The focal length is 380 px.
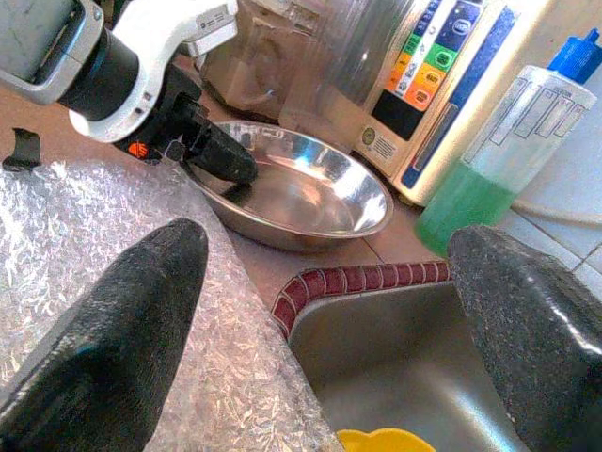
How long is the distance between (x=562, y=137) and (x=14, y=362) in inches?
14.39

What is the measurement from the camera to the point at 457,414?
394 millimetres

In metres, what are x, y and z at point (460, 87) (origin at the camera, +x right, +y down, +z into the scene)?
(0.145, -0.122, 0.344)

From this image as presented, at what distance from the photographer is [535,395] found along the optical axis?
2.62 inches

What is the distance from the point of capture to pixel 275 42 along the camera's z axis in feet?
1.283

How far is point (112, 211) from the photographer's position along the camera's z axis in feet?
0.629

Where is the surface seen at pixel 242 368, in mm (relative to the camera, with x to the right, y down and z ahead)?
(-23, 57, 144)

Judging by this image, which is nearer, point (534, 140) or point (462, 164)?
point (534, 140)

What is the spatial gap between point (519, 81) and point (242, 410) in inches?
12.49

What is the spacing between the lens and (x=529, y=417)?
69mm

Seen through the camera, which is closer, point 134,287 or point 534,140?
point 134,287

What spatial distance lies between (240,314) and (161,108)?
0.410 feet

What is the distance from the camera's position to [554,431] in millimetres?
63

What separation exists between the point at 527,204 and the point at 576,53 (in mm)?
213

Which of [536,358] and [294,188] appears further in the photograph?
[294,188]

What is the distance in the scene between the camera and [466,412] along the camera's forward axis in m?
0.395

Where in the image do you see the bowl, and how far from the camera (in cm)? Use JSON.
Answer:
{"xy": [311, 198], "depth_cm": 31.1}

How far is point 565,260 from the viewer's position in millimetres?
430
